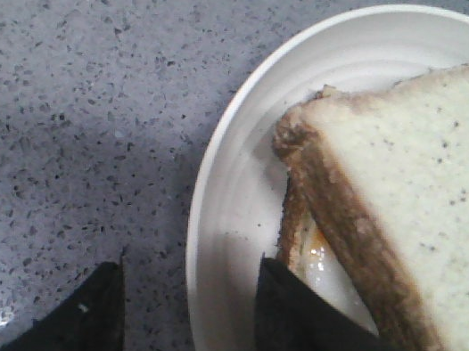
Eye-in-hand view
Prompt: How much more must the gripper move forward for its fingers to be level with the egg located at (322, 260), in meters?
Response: 0.028

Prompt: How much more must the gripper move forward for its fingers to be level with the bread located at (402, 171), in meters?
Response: 0.026

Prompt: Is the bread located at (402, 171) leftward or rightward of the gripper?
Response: right

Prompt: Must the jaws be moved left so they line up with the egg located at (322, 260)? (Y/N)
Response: N

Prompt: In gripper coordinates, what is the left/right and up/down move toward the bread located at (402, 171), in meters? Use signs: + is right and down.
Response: [0.064, -0.030]

